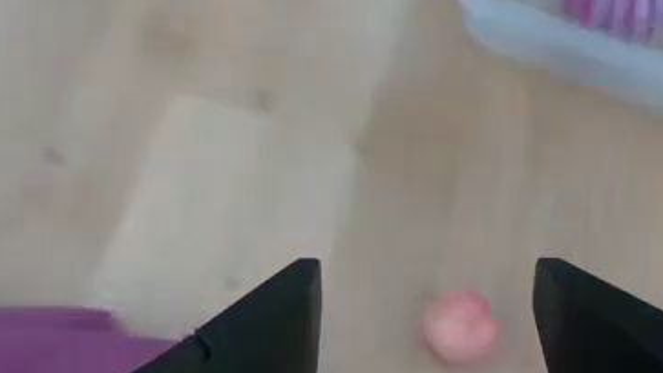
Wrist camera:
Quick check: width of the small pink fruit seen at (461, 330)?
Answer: 0.032 metres.
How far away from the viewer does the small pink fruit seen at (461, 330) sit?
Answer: 0.251 metres.
